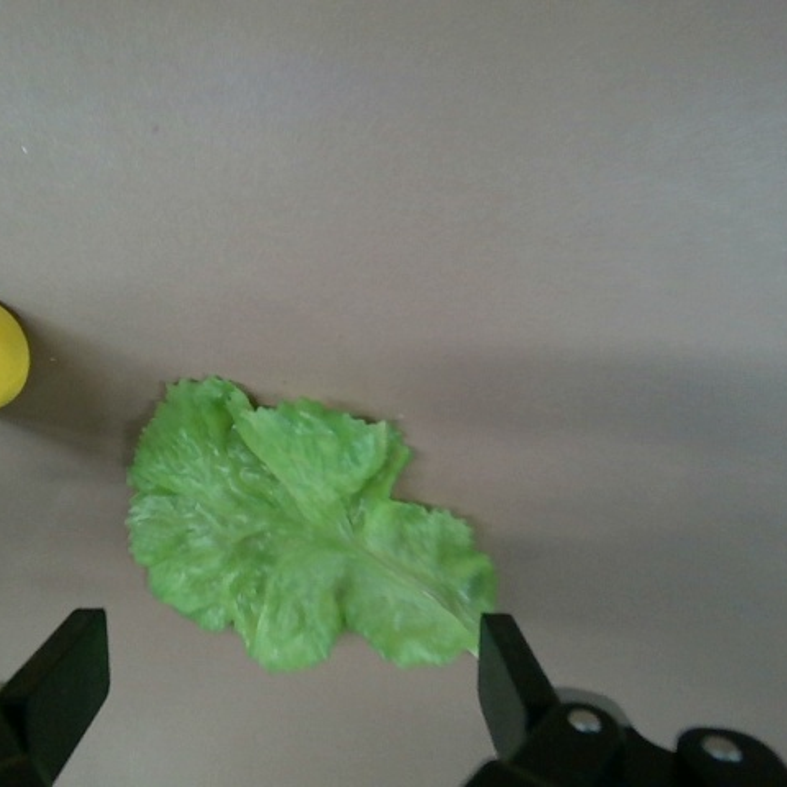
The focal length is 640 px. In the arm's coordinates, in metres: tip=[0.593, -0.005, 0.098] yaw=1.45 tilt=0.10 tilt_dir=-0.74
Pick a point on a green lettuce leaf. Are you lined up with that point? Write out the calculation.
Green lettuce leaf: pixel (268, 528)
Going straight down, the gripper lands at: (323, 504)
Gap right in the picture: about -0.024 m
Gap up in the picture: about -0.012 m
Picture right, in the arm's axes = (cos(yaw), sin(yaw)) = (cos(1.45), sin(1.45)) = (0.121, 0.993)
Picture up, in the arm's axes = (-sin(yaw), cos(yaw)) = (-0.993, 0.121)
Move = gap right * picture right + gap up * picture up = -0.024 * (0.121, 0.993) + (-0.012) * (-0.993, 0.121) = (0.009, -0.025) m
New position = tip + move = (0.593, -0.005) + (0.009, -0.025) = (0.602, -0.030) m
Distance to move = sqrt(0.009^2 + (-0.025)^2) = 0.027 m
Lined up (within 0.02 m)? 0.027 >= 0.02, so no
